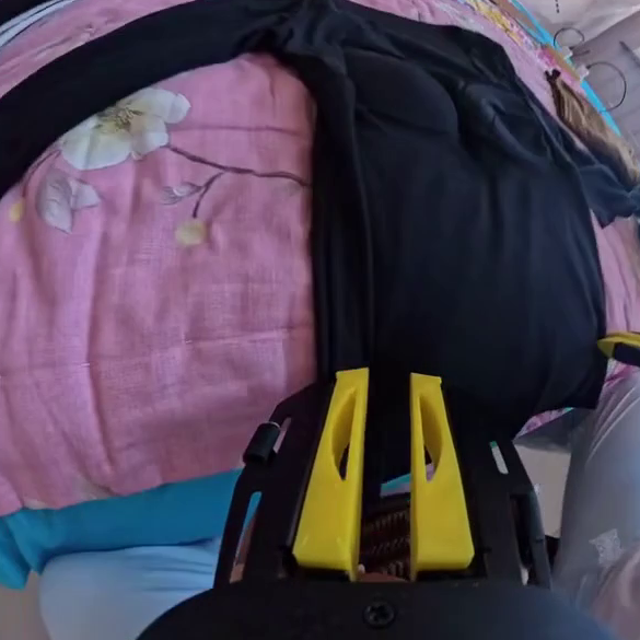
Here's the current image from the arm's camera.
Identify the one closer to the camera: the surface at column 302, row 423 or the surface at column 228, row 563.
The closer one is the surface at column 228, row 563.
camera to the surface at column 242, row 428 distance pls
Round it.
The depth is 16 centimetres.
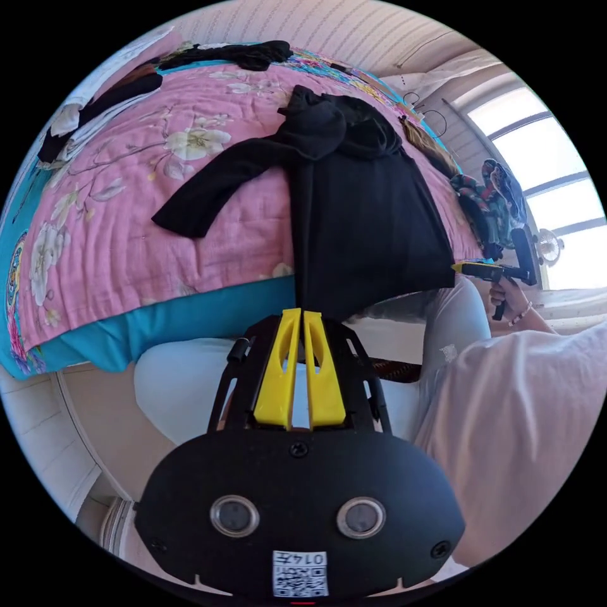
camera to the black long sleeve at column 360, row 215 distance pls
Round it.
The depth is 25 centimetres.
